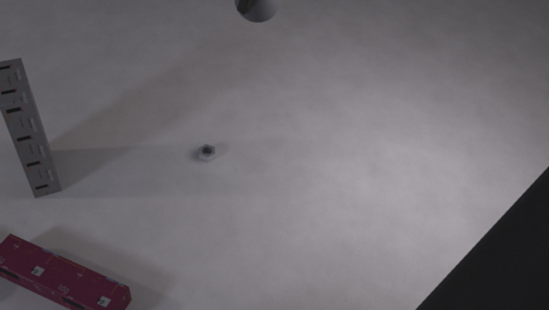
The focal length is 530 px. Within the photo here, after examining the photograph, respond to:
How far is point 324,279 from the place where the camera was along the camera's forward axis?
729 mm

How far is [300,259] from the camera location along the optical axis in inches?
29.39

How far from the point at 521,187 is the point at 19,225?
0.777 m

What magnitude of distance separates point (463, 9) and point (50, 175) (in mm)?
981

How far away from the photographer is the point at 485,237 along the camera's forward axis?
1.096ft

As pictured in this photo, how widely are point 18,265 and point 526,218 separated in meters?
0.602

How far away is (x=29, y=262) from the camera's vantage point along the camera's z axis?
66.7cm

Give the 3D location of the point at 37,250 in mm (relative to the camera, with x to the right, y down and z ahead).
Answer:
(-303, 122, 679)

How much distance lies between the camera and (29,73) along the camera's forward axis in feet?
3.145

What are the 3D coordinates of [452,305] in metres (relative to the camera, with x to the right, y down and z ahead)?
(0.119, 0.101, 0.355)

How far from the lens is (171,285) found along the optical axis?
0.703 metres

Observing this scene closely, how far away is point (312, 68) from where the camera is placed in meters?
1.045

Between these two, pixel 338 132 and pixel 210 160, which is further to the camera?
pixel 338 132

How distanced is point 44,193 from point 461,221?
2.060 ft

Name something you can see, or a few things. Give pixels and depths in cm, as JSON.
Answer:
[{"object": "box", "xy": [26, 128], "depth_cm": 68.3}, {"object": "nut", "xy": [205, 150], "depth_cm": 86.3}]

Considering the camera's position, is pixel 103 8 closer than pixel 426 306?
No

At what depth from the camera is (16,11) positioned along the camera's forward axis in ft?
3.556

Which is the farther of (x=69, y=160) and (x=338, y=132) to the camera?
(x=338, y=132)
